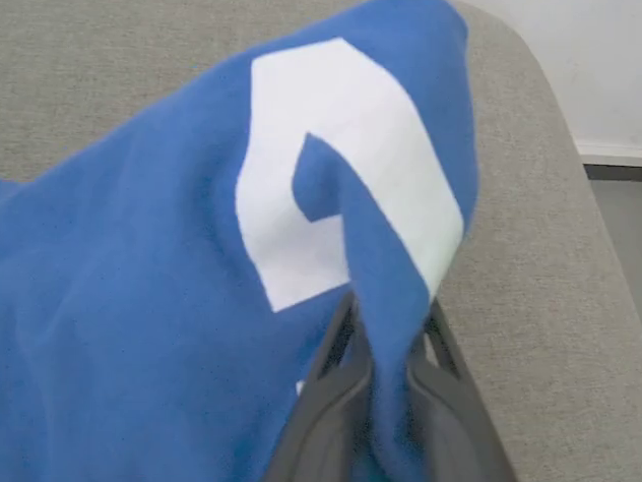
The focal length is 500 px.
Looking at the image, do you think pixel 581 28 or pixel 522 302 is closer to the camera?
pixel 522 302

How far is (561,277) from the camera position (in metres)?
0.26

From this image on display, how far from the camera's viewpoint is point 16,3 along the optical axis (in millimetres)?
294

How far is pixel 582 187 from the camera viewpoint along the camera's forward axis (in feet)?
0.98

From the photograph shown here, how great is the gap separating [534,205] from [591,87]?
0.40m

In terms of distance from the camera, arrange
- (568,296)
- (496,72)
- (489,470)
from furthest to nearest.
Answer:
(496,72) → (568,296) → (489,470)

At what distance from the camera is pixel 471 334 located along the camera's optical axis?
23.1 cm

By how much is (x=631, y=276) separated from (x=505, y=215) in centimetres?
54.2

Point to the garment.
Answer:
(77,310)

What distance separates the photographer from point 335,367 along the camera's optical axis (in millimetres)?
82

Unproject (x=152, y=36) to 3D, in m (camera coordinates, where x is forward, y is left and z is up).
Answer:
(0.294, 0.094, 0.116)

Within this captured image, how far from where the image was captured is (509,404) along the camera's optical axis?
0.22 m

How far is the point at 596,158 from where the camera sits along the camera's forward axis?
68.4 cm

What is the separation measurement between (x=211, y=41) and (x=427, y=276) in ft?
0.84

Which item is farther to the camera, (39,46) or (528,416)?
(39,46)

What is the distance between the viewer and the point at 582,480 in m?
0.21

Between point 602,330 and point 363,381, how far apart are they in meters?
0.23

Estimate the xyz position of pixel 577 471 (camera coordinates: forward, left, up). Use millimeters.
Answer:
(212, -115, -105)
